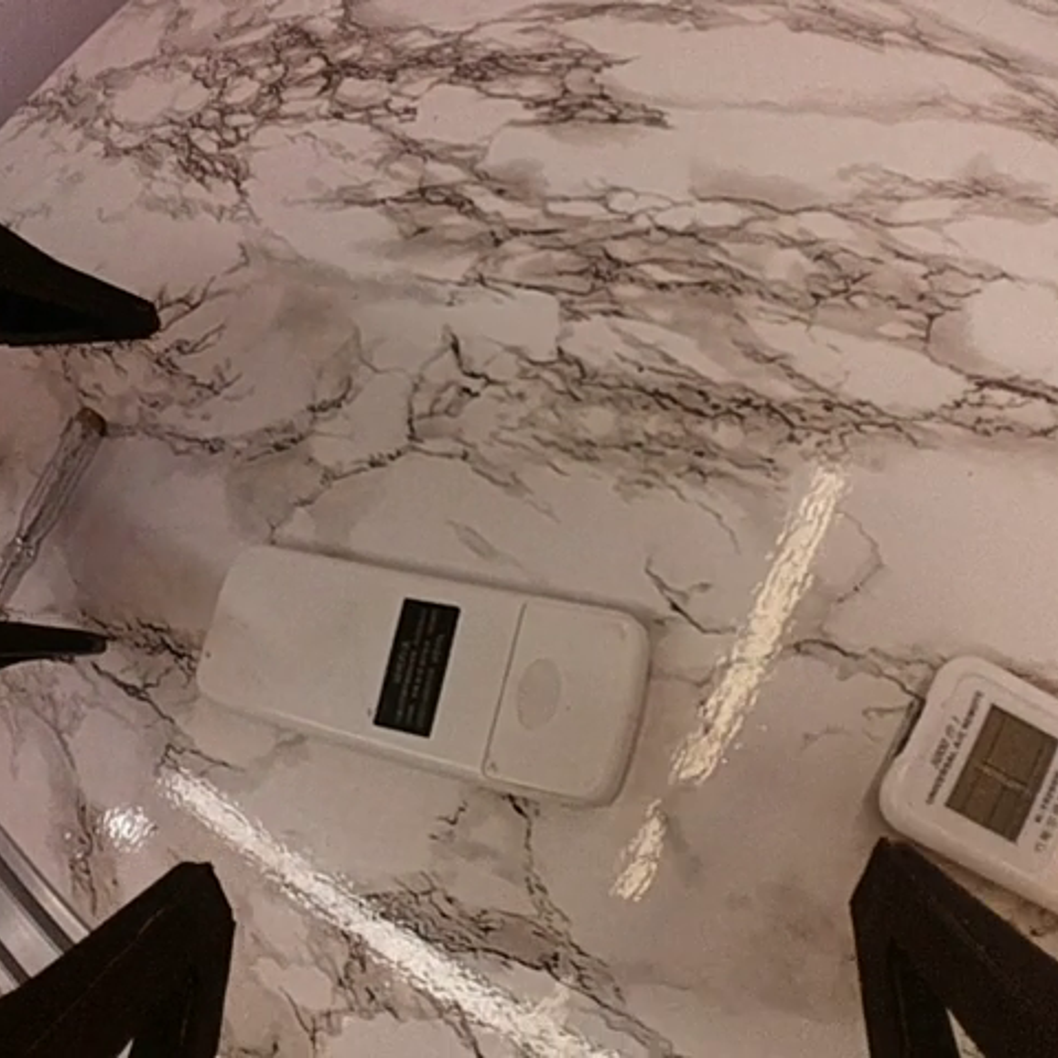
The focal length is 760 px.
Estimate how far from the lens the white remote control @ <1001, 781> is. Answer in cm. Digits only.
15.7
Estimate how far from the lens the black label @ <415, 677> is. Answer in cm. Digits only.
20.3
